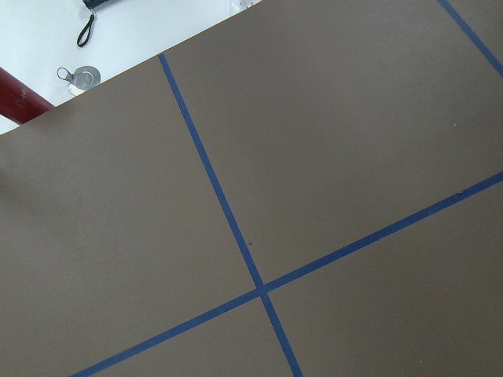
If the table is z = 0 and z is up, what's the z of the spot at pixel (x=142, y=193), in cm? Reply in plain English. Its height is 0.0cm.
